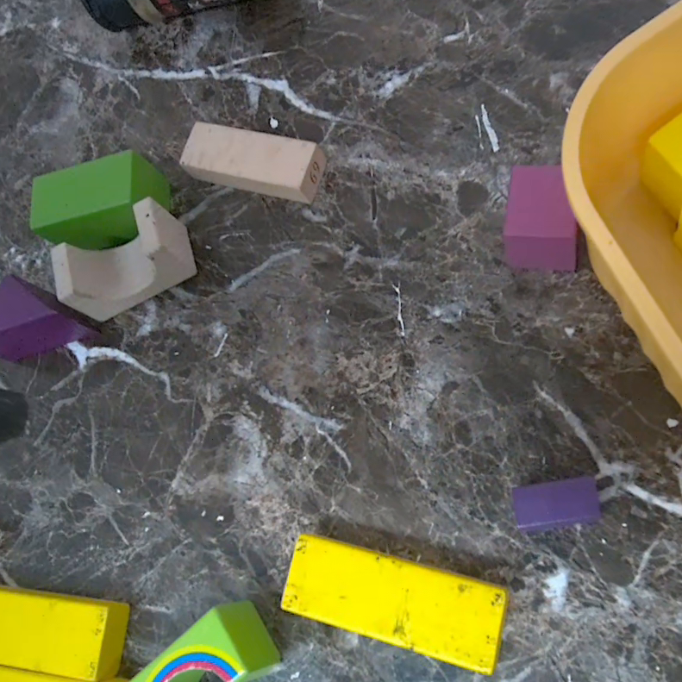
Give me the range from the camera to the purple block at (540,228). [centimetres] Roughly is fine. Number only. 23
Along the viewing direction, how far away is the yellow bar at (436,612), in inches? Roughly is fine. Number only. 9
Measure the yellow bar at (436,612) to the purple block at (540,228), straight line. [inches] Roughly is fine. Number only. 6
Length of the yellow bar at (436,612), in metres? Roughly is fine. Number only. 0.09
